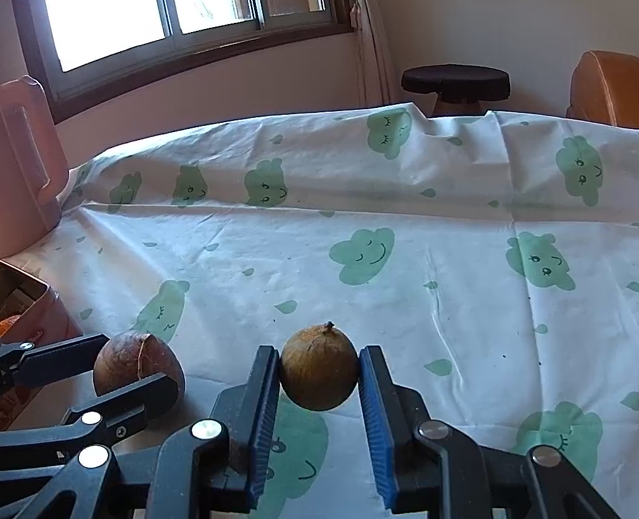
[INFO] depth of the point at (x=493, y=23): 176.2cm
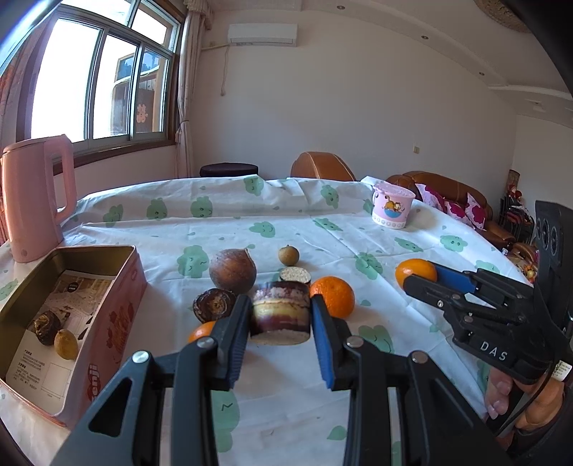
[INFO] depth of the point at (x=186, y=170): 212.2cm
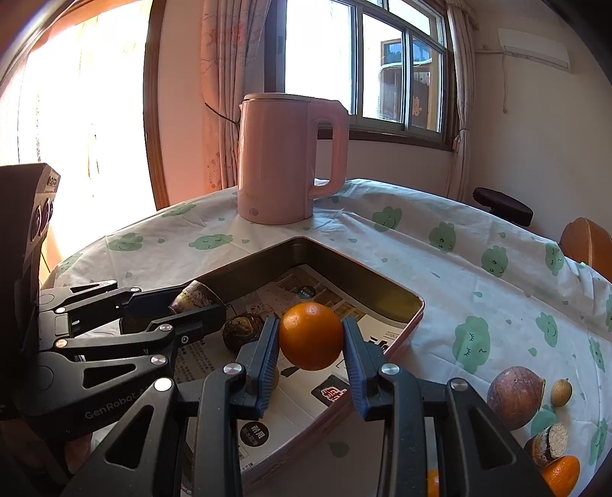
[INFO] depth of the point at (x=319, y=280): 24.8cm
